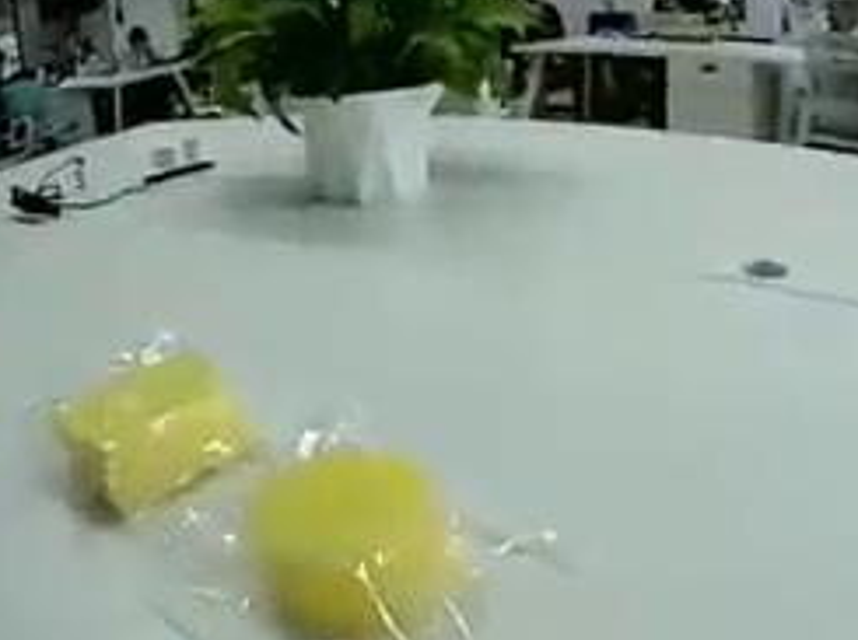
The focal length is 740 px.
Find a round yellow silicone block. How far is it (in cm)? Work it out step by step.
Position in the image: (355, 540)
Opposite edges: (268, 576), (448, 517)
Span in pixels = √((448 − 268)² + (576 − 517)²) = 189 px
Actual span ≈ 7.4 cm
Depth = focal length × actual span ÷ span in pixels = 740 × 7.4 ÷ 189 = 29.0 cm
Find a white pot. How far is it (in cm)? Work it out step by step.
Position in the image: (362, 141)
Opposite edges: (307, 154), (429, 141)
Span in pixels = √((429 − 307)² + (154 − 141)²) = 123 px
Actual span ≈ 13.7 cm
Depth = focal length × actual span ÷ span in pixels = 740 × 13.7 ÷ 123 = 82.4 cm
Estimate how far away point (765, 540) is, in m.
0.297
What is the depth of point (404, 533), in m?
0.272
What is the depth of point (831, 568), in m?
0.275
